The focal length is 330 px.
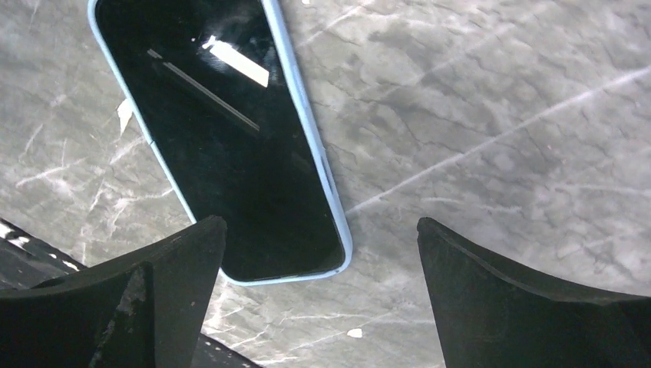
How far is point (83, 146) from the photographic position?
170 mm

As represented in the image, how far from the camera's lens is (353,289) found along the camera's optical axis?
192 mm

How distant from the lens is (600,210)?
15.4cm

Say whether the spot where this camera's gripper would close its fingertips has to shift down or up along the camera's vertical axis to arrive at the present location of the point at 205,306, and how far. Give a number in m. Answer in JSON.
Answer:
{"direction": "down", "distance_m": 0.030}

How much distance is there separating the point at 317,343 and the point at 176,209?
12.2 cm

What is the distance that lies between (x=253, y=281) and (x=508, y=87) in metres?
0.16

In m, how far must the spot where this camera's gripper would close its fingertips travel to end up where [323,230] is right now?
0.02

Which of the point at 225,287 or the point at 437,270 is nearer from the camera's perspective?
the point at 437,270

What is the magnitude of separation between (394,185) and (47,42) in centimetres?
17.2

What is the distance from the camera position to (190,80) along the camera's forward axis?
0.475 feet

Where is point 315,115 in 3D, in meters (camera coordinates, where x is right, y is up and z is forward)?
(-0.007, 0.030, 0.150)

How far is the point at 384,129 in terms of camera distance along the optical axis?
149 millimetres

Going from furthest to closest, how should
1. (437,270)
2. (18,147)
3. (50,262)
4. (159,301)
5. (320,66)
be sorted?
(50,262), (18,147), (320,66), (437,270), (159,301)

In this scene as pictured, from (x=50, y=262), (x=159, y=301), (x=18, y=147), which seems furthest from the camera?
(x=50, y=262)

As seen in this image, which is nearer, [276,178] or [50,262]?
[276,178]

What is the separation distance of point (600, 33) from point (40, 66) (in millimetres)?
239

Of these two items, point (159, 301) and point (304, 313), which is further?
point (304, 313)

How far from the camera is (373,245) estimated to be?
0.18m

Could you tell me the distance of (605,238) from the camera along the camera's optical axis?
16.0cm

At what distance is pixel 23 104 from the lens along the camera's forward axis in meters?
0.16

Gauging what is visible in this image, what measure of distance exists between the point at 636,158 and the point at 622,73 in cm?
3.9

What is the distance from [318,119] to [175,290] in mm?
89

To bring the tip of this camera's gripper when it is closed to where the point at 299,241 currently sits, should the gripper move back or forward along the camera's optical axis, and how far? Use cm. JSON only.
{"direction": "forward", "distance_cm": 2.5}

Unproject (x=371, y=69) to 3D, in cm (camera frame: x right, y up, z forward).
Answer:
(1.7, 4.7, 13.9)

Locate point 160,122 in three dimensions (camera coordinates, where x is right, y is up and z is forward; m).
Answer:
(-0.080, 0.028, 0.155)

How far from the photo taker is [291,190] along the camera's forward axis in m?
0.16

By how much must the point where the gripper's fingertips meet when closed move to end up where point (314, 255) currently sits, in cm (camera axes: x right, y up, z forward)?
(-0.3, -2.0, 2.8)
